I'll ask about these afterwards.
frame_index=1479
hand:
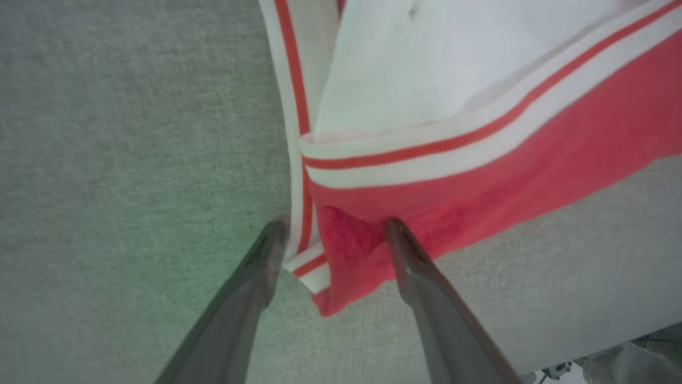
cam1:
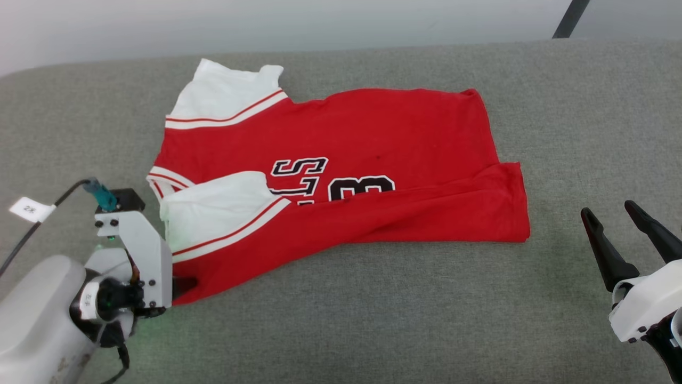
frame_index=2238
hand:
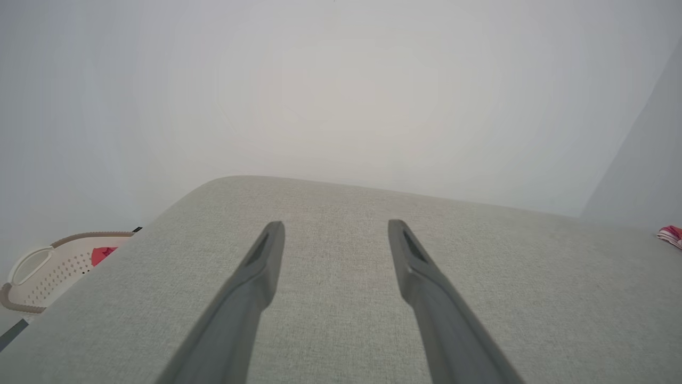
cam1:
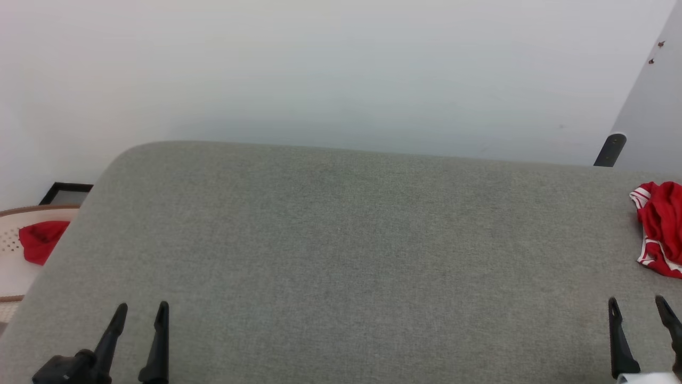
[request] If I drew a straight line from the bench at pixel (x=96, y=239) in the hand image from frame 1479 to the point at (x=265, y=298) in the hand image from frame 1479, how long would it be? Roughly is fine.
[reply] Roughly 76 mm.
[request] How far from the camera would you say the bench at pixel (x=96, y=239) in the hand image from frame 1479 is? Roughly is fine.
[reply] Roughly 99 mm.
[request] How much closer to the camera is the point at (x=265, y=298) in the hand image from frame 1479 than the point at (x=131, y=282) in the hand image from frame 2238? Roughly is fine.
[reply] 191 mm.
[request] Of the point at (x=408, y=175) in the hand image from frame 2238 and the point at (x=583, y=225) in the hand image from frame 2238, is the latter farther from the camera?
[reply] No.
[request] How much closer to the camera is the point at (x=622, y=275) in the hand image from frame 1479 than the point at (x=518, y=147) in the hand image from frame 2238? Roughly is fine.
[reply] 507 mm.
